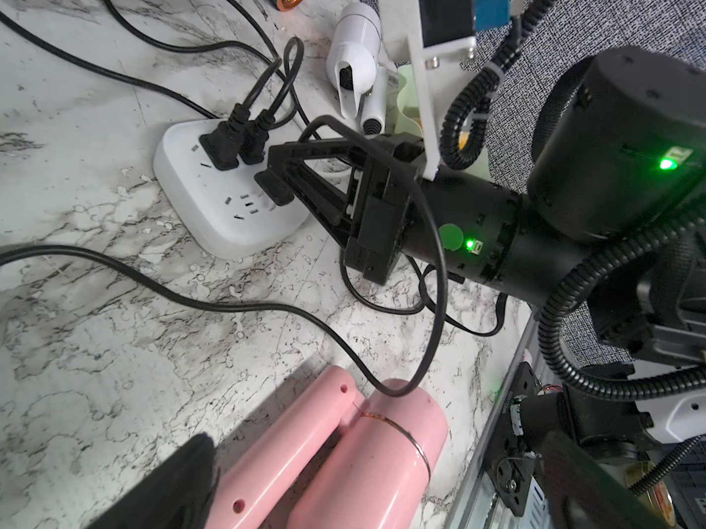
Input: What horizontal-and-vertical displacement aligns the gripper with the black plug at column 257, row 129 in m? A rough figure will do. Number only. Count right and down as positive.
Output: [-0.08, -0.06]
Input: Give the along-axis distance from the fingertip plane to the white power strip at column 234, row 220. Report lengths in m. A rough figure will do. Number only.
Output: 0.16
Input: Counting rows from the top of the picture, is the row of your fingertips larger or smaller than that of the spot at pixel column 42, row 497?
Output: Smaller.
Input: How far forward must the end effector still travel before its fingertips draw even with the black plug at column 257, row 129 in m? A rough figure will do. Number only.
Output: 0.20
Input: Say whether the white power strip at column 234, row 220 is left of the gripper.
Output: Yep.
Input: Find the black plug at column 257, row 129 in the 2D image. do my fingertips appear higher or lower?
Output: Lower.
